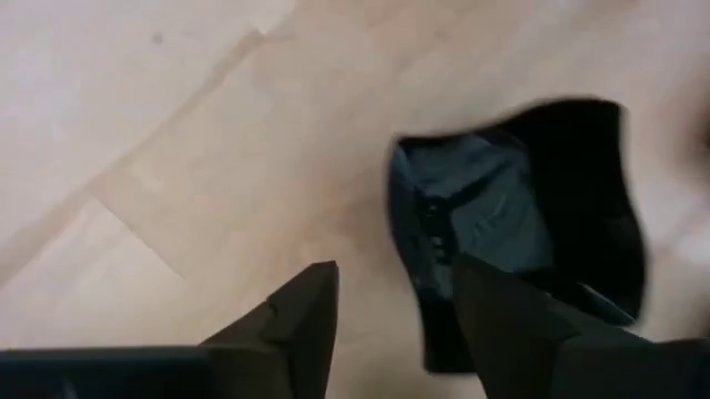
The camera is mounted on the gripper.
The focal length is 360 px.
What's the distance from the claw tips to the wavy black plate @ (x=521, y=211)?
~6.2 centimetres
